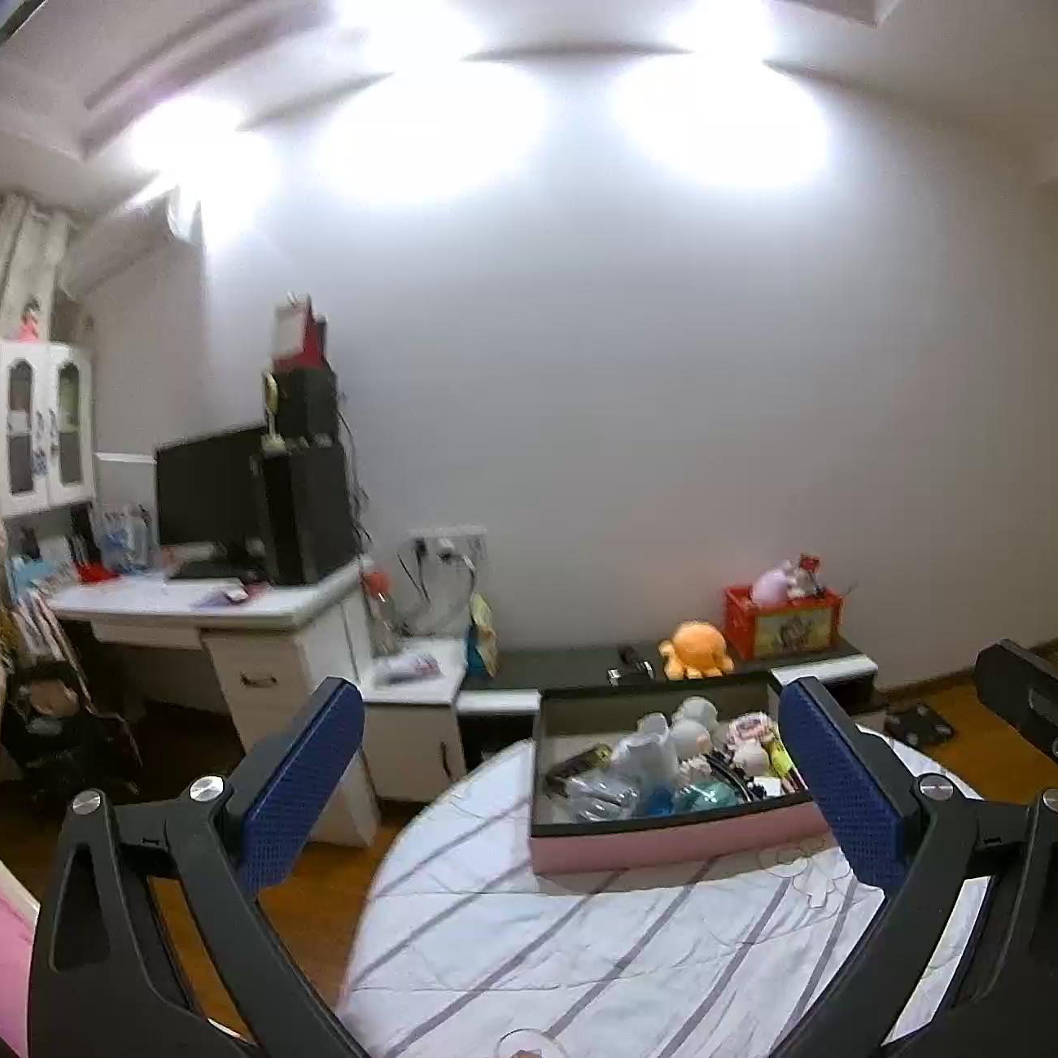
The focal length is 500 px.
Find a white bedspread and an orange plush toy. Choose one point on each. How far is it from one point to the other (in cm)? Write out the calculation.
White bedspread: at (793, 909), depth ≈ 27.0 cm
Orange plush toy: at (698, 652), depth ≈ 126.0 cm
Offset in the image plane ≈ 17.7 cm
Depth offset = 126.0 - 27.0 = 99.0 cm
Straight-line distance = √(offset in the image plane² + depth offset²) = √(17.7² + 99.0²) = 100.6 cm
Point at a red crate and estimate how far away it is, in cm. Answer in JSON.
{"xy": [802, 626], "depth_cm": 133.5}
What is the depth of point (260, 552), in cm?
141.5
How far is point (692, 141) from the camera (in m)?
1.274
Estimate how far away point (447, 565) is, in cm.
150.7
